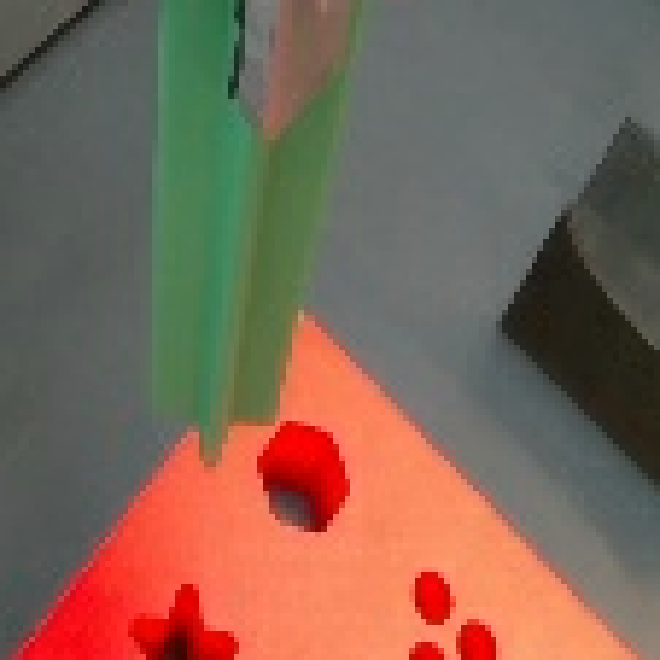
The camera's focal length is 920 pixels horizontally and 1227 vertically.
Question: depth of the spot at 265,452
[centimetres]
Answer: It's roughly 37.6 cm from the lens.

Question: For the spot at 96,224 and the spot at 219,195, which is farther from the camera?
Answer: The spot at 96,224, I'd say.

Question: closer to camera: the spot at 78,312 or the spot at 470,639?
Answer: Going with the spot at 470,639.

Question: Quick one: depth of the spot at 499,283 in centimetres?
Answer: It's about 47.7 cm away.

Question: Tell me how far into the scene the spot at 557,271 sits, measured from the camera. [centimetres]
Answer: I'd estimate 42.3 cm.

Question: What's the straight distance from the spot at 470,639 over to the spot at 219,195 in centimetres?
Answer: About 22.0 cm, straight-line.

